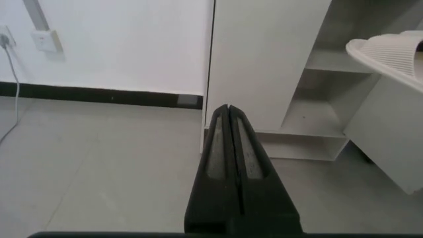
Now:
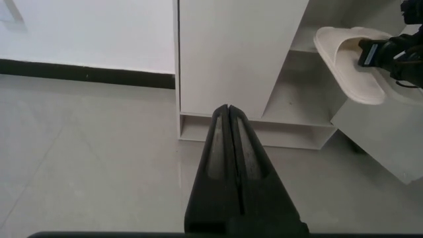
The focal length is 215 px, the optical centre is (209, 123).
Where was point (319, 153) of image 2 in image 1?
[333, 164]
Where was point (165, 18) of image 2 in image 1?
[189, 45]
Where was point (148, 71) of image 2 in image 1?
[170, 92]
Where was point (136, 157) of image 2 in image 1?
[163, 171]
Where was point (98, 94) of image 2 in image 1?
[124, 114]
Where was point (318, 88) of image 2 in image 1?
[328, 103]
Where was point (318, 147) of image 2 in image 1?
[331, 158]
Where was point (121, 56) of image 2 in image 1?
[146, 79]
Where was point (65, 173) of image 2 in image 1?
[98, 187]
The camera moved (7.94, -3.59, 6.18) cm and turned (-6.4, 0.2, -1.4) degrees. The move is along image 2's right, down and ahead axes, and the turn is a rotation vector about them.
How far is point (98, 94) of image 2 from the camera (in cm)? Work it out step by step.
Match in image 1: (124, 114)
Lens distortion: small
Without the rotation = (124, 114) rotated by (6.4, -0.2, 1.4) degrees = (123, 88)
Parallax in x = 123 − 98 = 25 px
Pixels from centre = 123 − 209 = -86 px
Depth = (focal length × move right − pixels from centre × move ahead) ÷ parallax = (215 × 7.94 − (-86) × 6.18) ÷ 25 = (1707.1 − (-531.48)) ÷ 25 = 2238.58 ÷ 25 = 89.5 cm
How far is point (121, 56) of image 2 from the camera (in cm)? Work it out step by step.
Match in image 1: (146, 79)
Lens distortion: small
Without the rotation = (146, 79) rotated by (6.4, -0.2, 1.4) degrees = (145, 52)
Parallax in x = 145 − 121 = 24 px
Pixels from centre = 145 − 209 = -64 px
Depth = (focal length × move right − pixels from centre × move ahead) ÷ parallax = (215 × 7.94 − (-64) × 6.18) ÷ 24 = (1707.1 − (-395.52)) ÷ 24 = 2102.62 ÷ 24 = 87.6 cm
